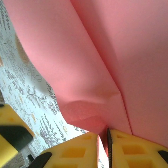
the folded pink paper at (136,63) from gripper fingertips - 5.6 centimetres
